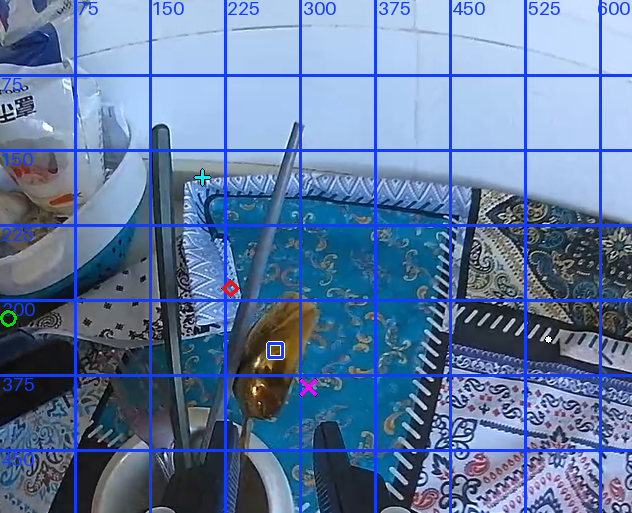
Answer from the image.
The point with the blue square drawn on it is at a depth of 14.5 cm.
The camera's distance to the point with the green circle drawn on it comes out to 27.1 cm.
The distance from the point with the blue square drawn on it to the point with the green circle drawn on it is 25.8 cm.
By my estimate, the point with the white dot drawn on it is 28.4 cm from the camera.
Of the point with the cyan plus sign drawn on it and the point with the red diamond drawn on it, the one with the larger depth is the point with the cyan plus sign drawn on it.
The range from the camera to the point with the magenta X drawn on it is 27.9 cm.
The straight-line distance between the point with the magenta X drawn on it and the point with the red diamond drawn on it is 9.5 cm.
